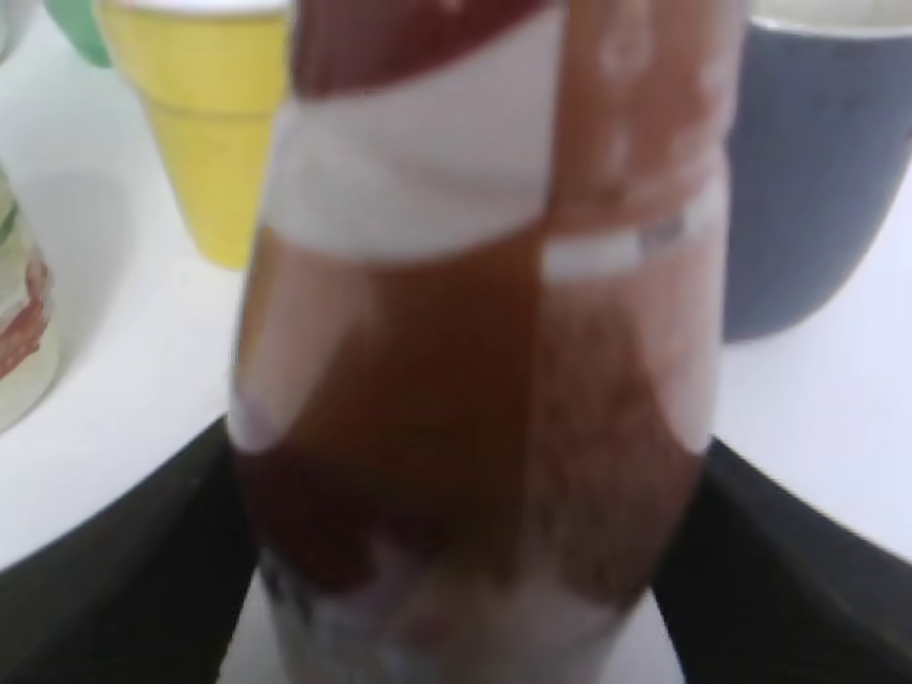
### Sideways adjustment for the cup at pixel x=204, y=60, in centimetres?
Roughly 5.0 cm to the left.

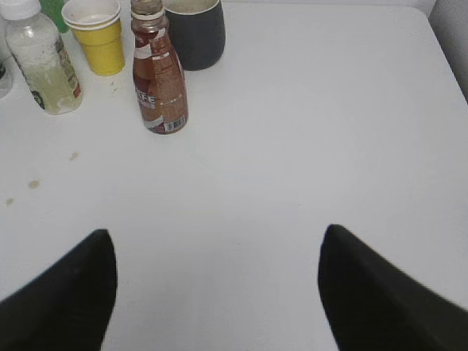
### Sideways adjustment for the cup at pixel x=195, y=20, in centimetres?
Roughly 2.1 cm to the left.

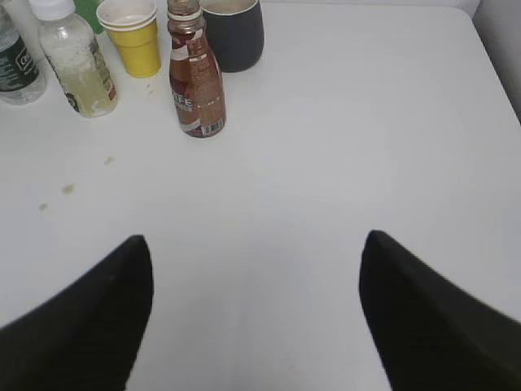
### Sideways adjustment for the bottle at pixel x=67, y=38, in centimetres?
Roughly 18.6 cm to the left.

